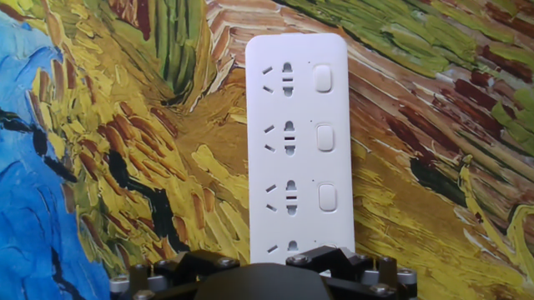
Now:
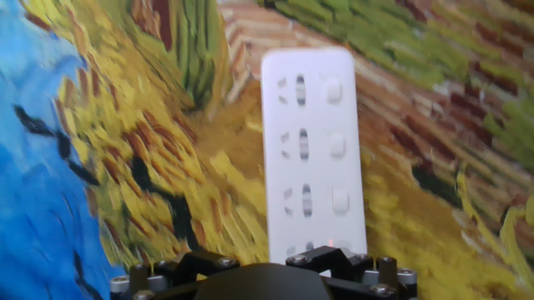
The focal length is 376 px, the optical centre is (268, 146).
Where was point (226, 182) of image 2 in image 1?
[209, 177]
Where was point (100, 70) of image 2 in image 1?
[75, 61]
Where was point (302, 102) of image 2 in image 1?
[289, 92]
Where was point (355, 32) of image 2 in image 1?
[349, 16]
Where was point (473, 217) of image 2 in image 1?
[477, 214]
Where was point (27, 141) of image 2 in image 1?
[3, 137]
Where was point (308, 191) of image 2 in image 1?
[292, 187]
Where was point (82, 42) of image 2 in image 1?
[56, 32]
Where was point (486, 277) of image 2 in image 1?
[489, 278]
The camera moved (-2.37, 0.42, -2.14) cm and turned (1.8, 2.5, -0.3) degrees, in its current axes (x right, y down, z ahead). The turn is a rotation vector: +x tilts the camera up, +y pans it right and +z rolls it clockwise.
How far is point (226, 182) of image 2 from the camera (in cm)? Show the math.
Match in image 1: (209, 177)
Lens distortion: small
Without the rotation = (209, 177) rotated by (-1.8, -2.5, 0.3) degrees = (192, 189)
Shift in x = 192 − 226 = -34 px
Pixels from centre = 192 − 268 = -76 px
Depth = (focal length × move right − pixels from centre × move ahead) / shift = (376 × (-2.37) − (-76) × (-2.14)) / (-34) = (-891.12 − 162.64) / (-34) = -1053.76 / (-34) = 31.0 cm
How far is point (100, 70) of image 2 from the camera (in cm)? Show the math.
Match in image 1: (75, 61)
Lens distortion: small
Without the rotation = (75, 61) rotated by (-1.8, -2.5, 0.3) degrees = (56, 70)
Shift in x = 56 − 100 = -44 px
Pixels from centre = 56 − 268 = -212 px
Depth = (focal length × move right − pixels from centre × move ahead) / shift = (376 × (-2.37) − (-212) × (-2.14)) / (-44) = (-891.12 − 453.68) / (-44) = -1344.8 / (-44) = 30.6 cm
